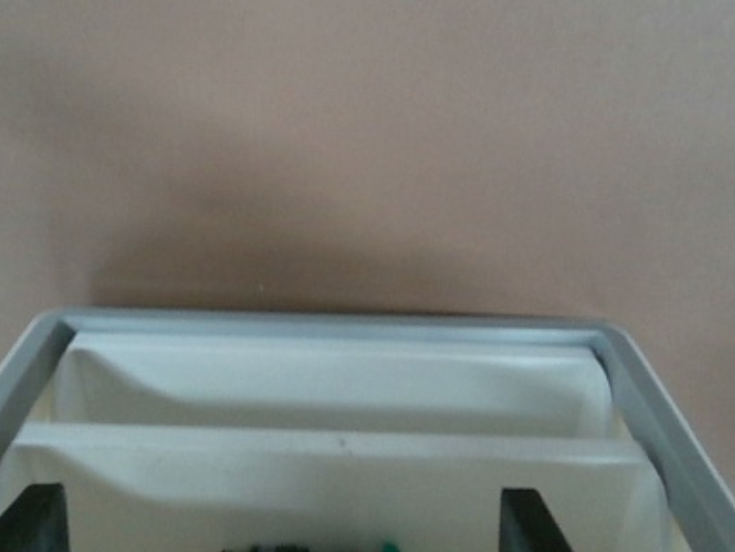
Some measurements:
What's the z-distance of the drawer at column 327, row 377 from the camera? Report lengths in cm.
Answer: 35.1 centimetres
Measure the straight-line distance from the drawer at column 327, row 377 to the spot at pixel column 537, row 189. Report lengths in cm.
Answer: 13.0 centimetres
Depth reading at the spot at pixel column 380, row 171? Report lengths in cm.
Answer: 32.9 centimetres
Could you work out the distance between the spot at pixel column 499, row 363 and the spot at pixel column 599, row 484? Report lengths in cm.
Answer: 7.4 centimetres
Quick one: the spot at pixel column 599, row 484 or the spot at pixel column 718, row 244, which is farther out from the camera?
Answer: the spot at pixel column 718, row 244
Tell me the distance between the camera and the spot at pixel column 537, row 189. Report lengths in cm.
Answer: 33.2 centimetres
